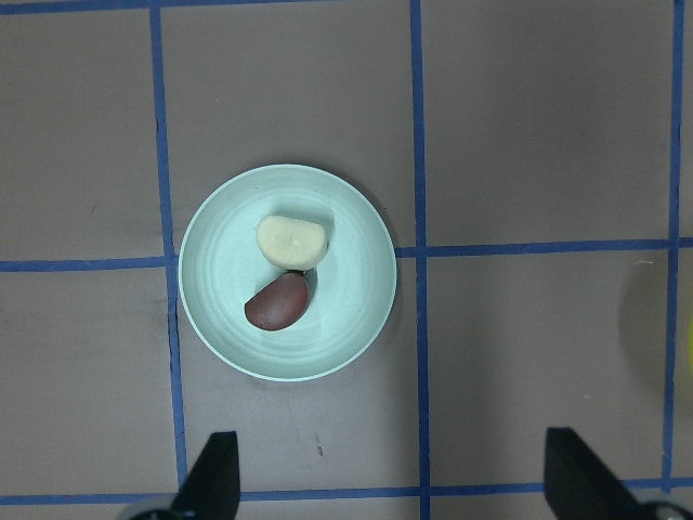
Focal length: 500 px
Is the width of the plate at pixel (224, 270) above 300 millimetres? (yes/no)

no

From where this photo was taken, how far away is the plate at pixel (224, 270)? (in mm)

482 millimetres

